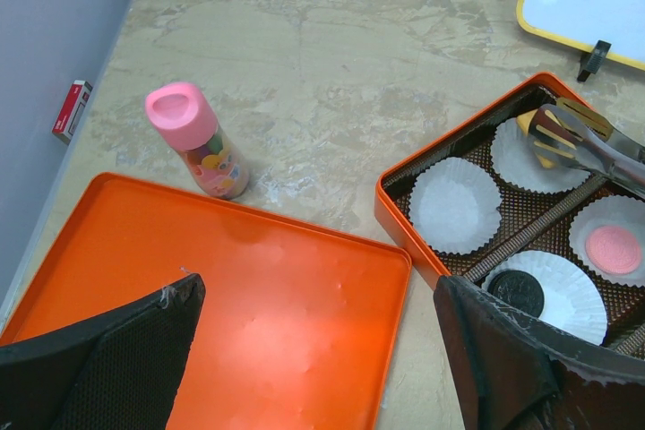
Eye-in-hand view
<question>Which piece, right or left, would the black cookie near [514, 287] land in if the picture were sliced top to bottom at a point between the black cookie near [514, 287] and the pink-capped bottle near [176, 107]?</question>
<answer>right</answer>
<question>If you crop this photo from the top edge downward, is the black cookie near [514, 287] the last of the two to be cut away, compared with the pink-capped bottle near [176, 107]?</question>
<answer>yes</answer>
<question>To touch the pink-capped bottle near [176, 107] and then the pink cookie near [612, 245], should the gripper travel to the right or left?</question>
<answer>right</answer>
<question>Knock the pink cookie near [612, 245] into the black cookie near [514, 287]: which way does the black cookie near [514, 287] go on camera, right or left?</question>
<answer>left</answer>
